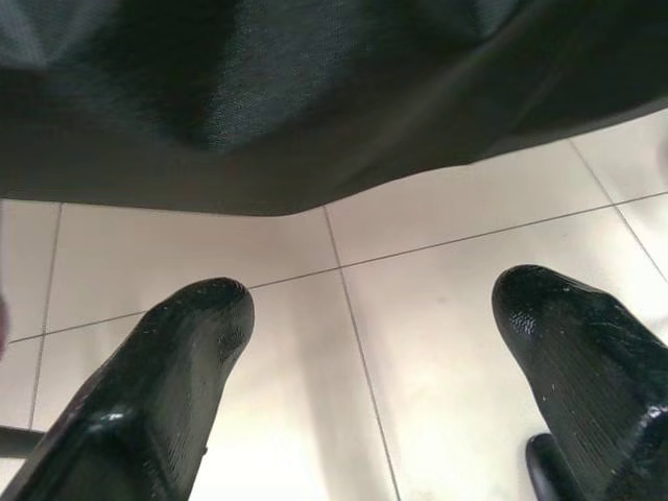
What depth does the camera see the surface at column 63, row 293 at in cm?
Answer: 78.1cm
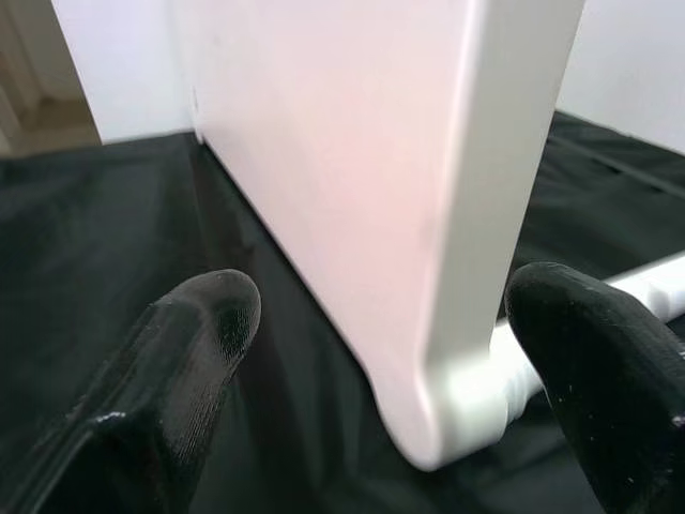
What depth does the camera see the surface at column 174, row 85 at in cm?
Answer: 54.3cm
